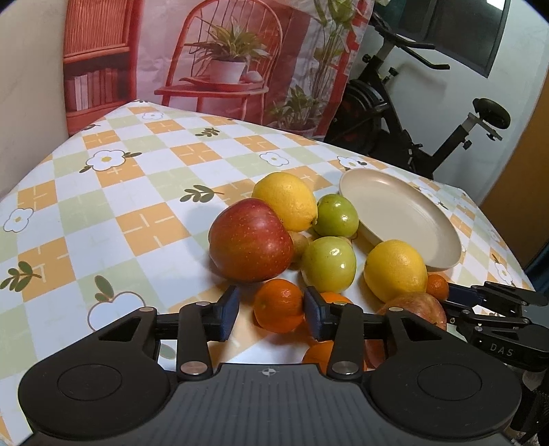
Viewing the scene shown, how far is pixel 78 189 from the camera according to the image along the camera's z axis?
22.7 centimetres

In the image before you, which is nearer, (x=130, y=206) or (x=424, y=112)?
(x=130, y=206)

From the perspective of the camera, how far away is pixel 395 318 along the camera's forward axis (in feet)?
0.284

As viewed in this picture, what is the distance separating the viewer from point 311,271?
0.624 ft

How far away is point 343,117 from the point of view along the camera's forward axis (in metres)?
1.313

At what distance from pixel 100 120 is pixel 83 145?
0.107 m

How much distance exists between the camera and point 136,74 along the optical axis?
21.70 inches

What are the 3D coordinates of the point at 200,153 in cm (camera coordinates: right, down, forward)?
(-9.5, -10.8, 33.5)

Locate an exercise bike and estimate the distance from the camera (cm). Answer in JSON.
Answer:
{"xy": [391, 114], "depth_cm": 113.2}

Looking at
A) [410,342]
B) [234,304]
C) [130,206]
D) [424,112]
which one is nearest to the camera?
[410,342]

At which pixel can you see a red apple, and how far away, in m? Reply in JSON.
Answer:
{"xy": [250, 240], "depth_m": 0.168}

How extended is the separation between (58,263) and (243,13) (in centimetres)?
85.9

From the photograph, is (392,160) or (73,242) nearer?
(73,242)

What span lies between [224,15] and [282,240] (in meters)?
0.800

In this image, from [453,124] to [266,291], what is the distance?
1.523m

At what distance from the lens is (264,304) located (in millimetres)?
160

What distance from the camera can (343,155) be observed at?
46.5cm

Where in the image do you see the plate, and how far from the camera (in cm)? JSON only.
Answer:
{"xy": [401, 219], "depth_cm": 33.2}

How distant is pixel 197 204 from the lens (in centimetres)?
25.8

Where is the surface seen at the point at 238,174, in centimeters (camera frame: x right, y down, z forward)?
(-3.9, -7.3, 31.8)
